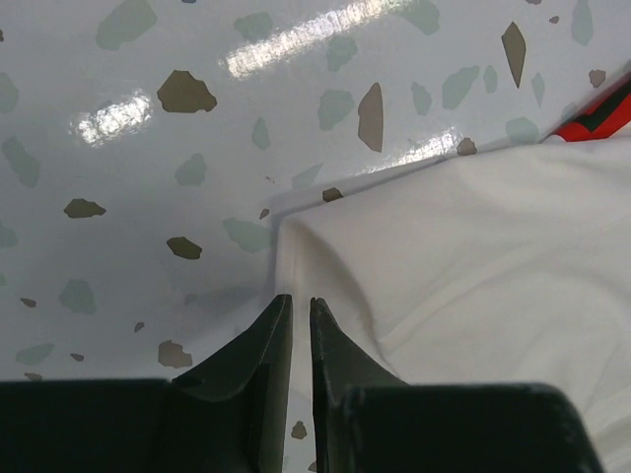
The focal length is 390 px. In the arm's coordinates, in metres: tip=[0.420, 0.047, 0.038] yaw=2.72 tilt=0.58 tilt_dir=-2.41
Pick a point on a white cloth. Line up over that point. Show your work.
White cloth: pixel (478, 268)
Spot straight below the gripper: (288, 278)
Offset right in the image ≈ 0.097 m
Offset up in the image ≈ -0.005 m (measured in the arm's xy plane; from this camera angle, the point appears above the landing spot)
Image right, in the arm's axes = (cos(yaw), sin(yaw)) = (cos(2.72), sin(2.72)) = (-0.912, 0.409)
Image up, in the arm's axes = (-sin(yaw), cos(yaw)) = (-0.409, -0.912)
Move = offset right * image right + offset up * image up = 0.097 * (-0.912, 0.409) + (-0.005) * (-0.409, -0.912) = (-0.086, 0.044) m
New position = tip + move = (0.420, 0.047) + (-0.086, 0.044) = (0.334, 0.091) m
Distance to move = sqrt((-0.086)^2 + 0.044^2) = 0.097 m
Lined up before the move (within 0.02 m)? 0.097 >= 0.02, so no
